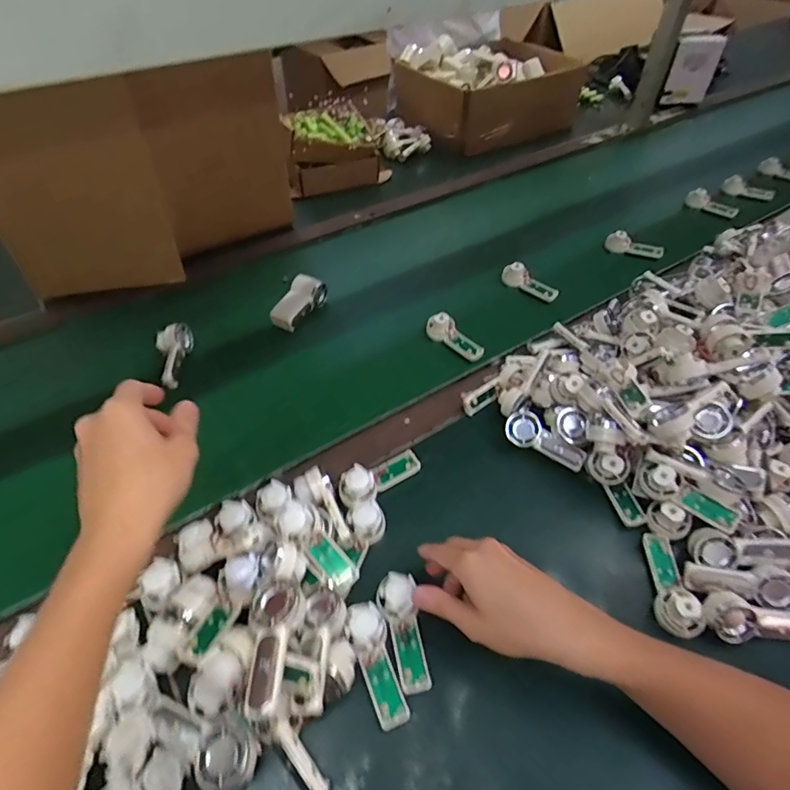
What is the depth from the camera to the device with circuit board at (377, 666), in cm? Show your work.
Opposite edges: (357, 603), (401, 725)
Physical size across the line of sight ≈ 10.8 cm
Apparent size = √((401 - 357)² + (725 - 603)²) = 130 px
Focal length ≈ 490 px
Distance = focal length × physical size / apparent size = 490 × 10.8 / 130 = 40.7 cm
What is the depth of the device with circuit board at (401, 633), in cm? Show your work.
Opposite edges: (393, 571), (412, 695)
Physical size across the line of sight ≈ 10.9 cm
Apparent size = √((412 - 393)² + (695 - 571)²) = 125 px
Distance = focal length × physical size / apparent size = 490 × 10.9 / 125 = 42.7 cm
